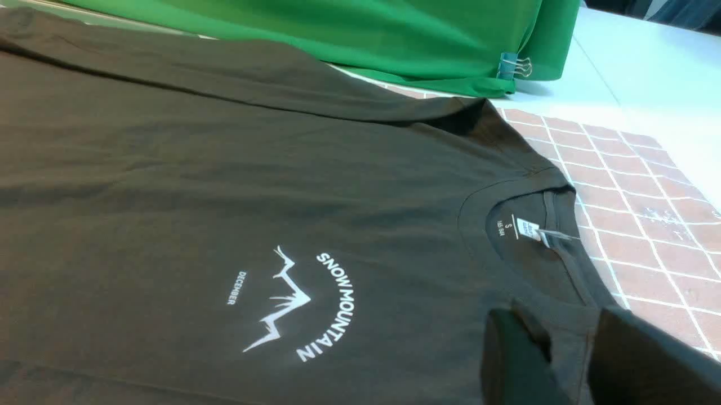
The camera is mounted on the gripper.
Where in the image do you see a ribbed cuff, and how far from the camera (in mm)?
Not in view.

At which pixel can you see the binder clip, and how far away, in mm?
(515, 64), 679 millimeters

